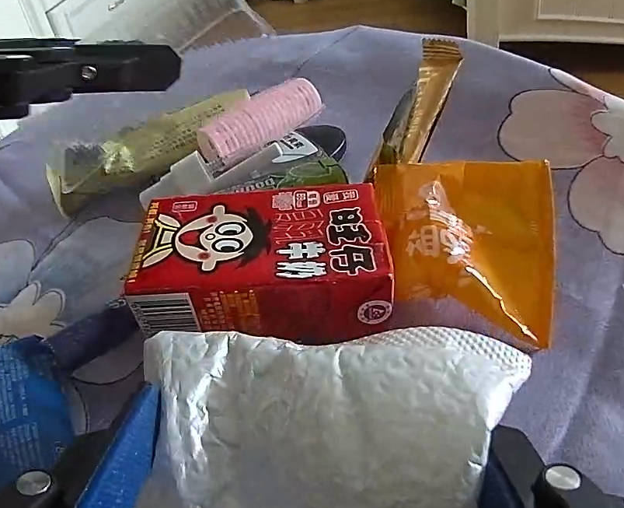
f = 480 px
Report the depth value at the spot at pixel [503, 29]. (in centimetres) ~125.2 centimetres
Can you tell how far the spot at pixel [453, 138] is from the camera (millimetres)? ~234 millimetres
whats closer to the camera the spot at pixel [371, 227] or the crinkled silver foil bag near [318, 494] the crinkled silver foil bag near [318, 494]
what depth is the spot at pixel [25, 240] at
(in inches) ~9.6 inches
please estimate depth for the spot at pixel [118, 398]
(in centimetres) ~15.9 centimetres
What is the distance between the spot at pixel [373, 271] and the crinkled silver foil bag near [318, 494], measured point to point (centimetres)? ~7.2 centimetres
